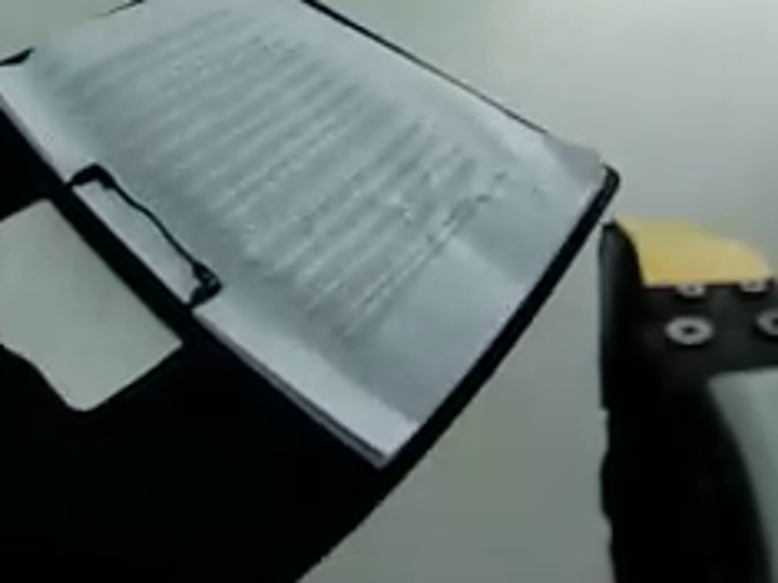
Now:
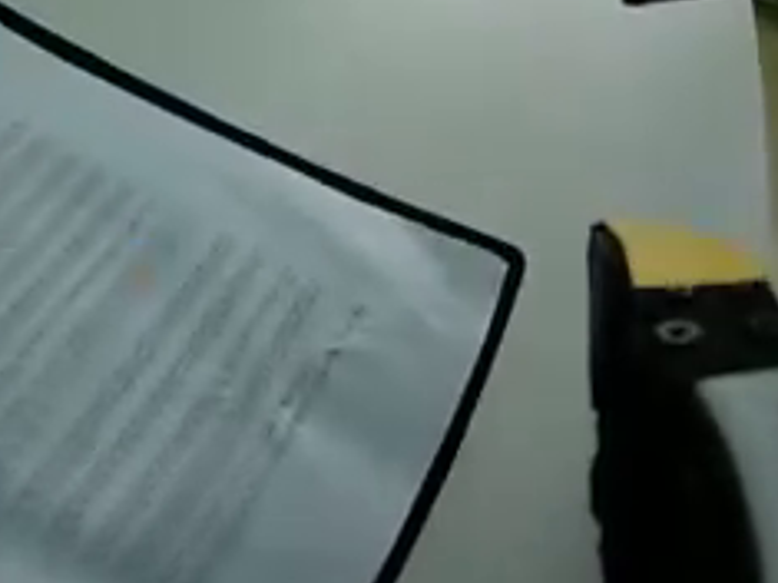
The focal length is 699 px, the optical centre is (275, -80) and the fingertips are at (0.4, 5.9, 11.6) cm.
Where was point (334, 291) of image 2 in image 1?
[486, 162]
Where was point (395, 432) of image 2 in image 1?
[517, 253]
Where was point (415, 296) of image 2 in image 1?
[540, 173]
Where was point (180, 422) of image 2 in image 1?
[376, 222]
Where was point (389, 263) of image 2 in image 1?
[524, 152]
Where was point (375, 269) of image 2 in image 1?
[515, 154]
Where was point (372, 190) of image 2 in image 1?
[515, 114]
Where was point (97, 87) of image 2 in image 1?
[337, 26]
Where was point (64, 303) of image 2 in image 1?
[306, 145]
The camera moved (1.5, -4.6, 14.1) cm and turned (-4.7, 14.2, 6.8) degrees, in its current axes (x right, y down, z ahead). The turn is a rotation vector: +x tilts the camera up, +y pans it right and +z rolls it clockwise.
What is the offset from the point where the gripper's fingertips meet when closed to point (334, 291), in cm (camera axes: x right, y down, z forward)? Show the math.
Same point in image 1: (486, 162)
Lens distortion: too large to triangulate
Depth by eye ~ 23.0 cm
Right of the camera ~ 2.2 cm
Down from the camera ~ 13.6 cm
Offset = (right, down, depth) - fingertips = (2.2, 13.6, 23.0) - (0.4, 5.9, 11.6) = (1.8, 7.7, 11.4) cm
Is that point where the fingertips would close? no
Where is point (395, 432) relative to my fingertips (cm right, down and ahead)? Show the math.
Same point in image 1: (517, 253)
Lens distortion: too large to triangulate
Depth by eye ~ 18.3 cm
Right of the camera ~ 4.0 cm
Down from the camera ~ 16.9 cm
Offset = (right, down, depth) - fingertips = (4.0, 16.9, 18.3) - (0.4, 5.9, 11.6) = (3.6, 11.0, 6.7) cm
Is that point where the fingertips would close? no
